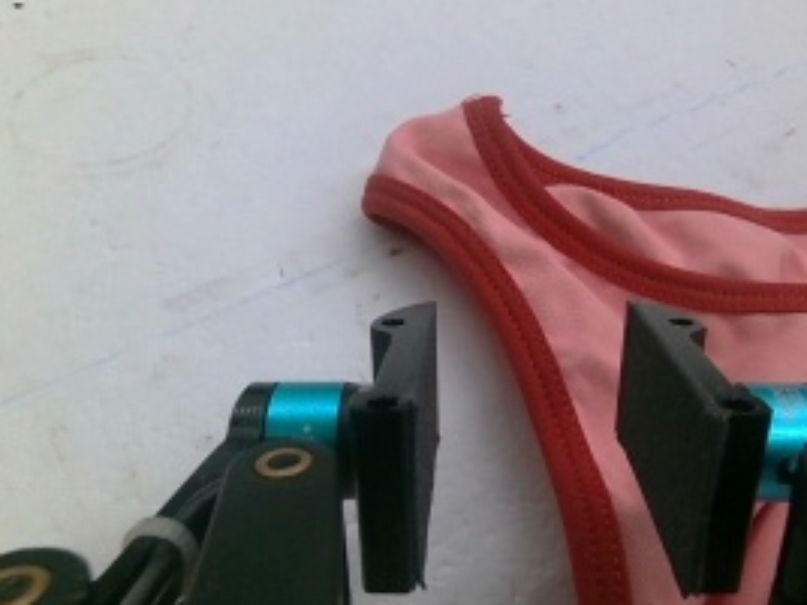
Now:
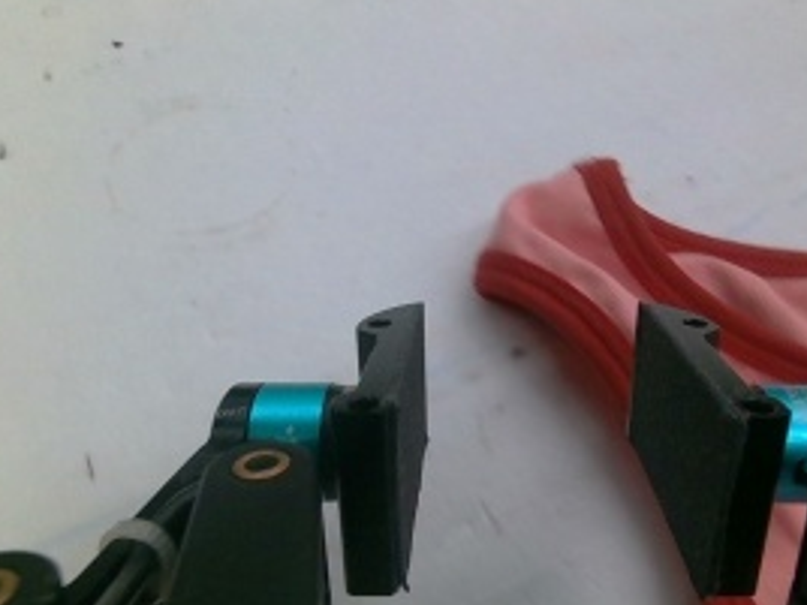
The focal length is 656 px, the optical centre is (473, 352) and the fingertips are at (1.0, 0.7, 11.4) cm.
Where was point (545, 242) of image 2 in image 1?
[424, 167]
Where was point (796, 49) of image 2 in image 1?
out of view
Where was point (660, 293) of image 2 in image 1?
[532, 217]
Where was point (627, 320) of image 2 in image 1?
[490, 234]
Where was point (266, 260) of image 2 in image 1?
[163, 185]
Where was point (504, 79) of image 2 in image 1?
[388, 28]
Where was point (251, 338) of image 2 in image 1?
[149, 249]
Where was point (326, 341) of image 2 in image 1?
[221, 251]
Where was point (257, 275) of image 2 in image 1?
[155, 197]
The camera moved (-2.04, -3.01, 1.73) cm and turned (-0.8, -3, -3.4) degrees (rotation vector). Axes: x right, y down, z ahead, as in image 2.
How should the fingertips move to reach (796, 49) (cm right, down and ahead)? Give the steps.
Same point in image 1: out of view, so can't triangulate
Depth by eye: about 23.6 cm
Right of the camera: about 11.8 cm
Down from the camera: about -11.0 cm
From the fingertips = (right, down, depth) - fingertips = (11.8, -11.0, 23.6) - (1.0, 0.7, 11.4) = (10.8, -11.7, 12.2) cm
Between the fingers? no
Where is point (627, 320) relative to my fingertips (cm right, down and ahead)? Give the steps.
Same point in image 1: (490, 234)
Lens distortion: small
With the camera's turn undone = (490, 234) rotated by (0.8, 3, 3.4) degrees = (532, 226)
Parallax in x = 532 - 627 = -95 px
Pixels from centre = 532 - 473 = 59 px
Depth = (focal length * move right - pixels from centre * move ahead) / parallax = (656 * (-2.04) - 59 * 1.73) / (-95) = (-1338.24 - 102.07) / (-95) = -1440.31 / (-95) = 15.2 cm
Right of the camera = (x - centre x) * depth / focal length = (627 - 473) * 15.2 / 656 = 3.6 cm
Down from the camera = (y - centre y) * depth / focal length = (320 - 352) * 15.2 / 656 = -0.7 cm
From the fingertips = (right, down, depth) - fingertips = (3.6, -0.7, 15.2) - (1.0, 0.7, 11.4) = (2.6, -1.4, 3.8) cm
Between the fingers? no
